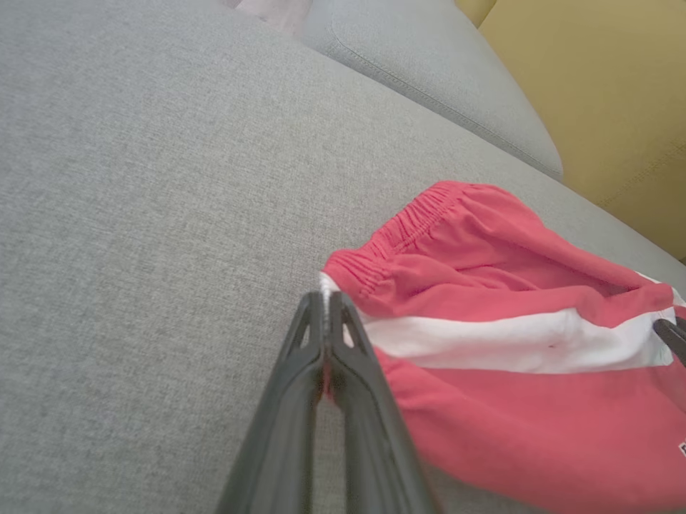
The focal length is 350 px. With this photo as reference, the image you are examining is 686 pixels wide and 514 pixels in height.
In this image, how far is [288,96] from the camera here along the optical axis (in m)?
0.264

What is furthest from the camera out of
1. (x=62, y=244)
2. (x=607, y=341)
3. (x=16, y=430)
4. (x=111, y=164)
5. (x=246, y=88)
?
(x=246, y=88)

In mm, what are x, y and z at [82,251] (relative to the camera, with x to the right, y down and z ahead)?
(-103, -2, 130)

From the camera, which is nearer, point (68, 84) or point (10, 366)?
point (10, 366)

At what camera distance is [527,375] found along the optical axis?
18.1cm

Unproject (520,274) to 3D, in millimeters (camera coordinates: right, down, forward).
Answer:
(111, 11, 223)

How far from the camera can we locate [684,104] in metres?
0.603

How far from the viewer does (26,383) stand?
0.102 metres

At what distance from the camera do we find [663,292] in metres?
0.257

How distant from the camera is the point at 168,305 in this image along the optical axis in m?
0.135

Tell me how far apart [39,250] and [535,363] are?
23.1 cm

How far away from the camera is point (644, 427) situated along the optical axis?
0.614 feet

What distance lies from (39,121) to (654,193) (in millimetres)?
879

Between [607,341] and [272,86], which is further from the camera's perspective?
[272,86]

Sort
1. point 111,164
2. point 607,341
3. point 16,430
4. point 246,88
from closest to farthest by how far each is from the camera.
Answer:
1. point 16,430
2. point 111,164
3. point 607,341
4. point 246,88

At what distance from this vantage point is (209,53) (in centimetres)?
25.8

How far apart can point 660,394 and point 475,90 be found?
58.8 centimetres

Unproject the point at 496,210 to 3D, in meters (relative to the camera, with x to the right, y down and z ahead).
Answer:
(0.094, -0.029, 0.220)

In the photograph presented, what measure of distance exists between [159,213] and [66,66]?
12.0 centimetres

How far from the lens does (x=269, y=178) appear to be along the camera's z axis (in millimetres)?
198

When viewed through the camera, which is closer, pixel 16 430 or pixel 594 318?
pixel 16 430

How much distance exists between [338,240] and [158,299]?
9.7 cm

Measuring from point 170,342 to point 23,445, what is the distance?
0.172 ft
